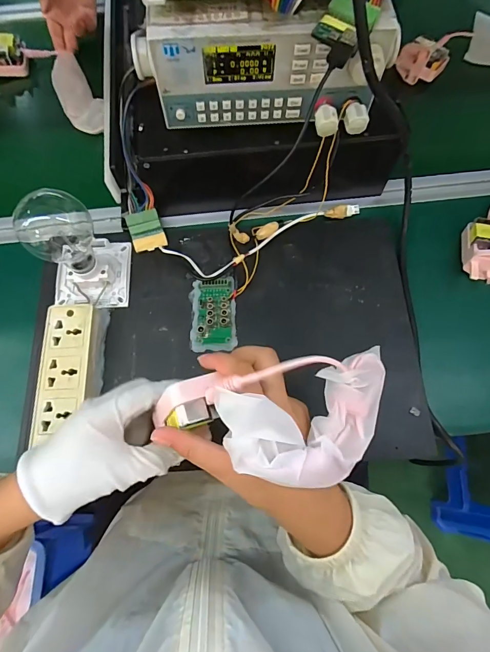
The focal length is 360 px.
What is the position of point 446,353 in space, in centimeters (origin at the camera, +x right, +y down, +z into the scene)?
(24.6, 3.4, 43.5)

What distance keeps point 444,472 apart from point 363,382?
993 millimetres

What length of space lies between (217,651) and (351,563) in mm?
117

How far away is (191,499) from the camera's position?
0.48 meters

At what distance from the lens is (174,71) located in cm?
32.2

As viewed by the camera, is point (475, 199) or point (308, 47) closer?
point (308, 47)

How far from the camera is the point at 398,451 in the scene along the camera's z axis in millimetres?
366

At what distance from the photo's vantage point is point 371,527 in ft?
0.94

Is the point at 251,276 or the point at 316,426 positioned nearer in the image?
the point at 316,426

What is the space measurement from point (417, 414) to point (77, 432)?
0.33 meters

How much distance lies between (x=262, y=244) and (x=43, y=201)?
23.8 cm

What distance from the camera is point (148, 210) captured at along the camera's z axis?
442 millimetres

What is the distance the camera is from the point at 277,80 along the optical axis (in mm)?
338

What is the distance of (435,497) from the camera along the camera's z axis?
1.04 m

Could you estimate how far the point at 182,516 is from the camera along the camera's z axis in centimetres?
45.7

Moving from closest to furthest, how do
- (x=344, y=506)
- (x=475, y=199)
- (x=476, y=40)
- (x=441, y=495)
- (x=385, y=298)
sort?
(x=344, y=506) → (x=385, y=298) → (x=475, y=199) → (x=476, y=40) → (x=441, y=495)

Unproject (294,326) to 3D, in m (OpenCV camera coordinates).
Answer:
(0.060, 0.001, 0.424)

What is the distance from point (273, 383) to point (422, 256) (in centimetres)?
32.3

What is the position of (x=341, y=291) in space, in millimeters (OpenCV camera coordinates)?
(118, -42, 435)

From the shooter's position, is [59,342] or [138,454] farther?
[59,342]

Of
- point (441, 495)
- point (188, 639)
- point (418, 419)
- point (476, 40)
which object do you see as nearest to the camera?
point (188, 639)

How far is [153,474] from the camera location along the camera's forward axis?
271 mm

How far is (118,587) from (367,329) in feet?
1.18
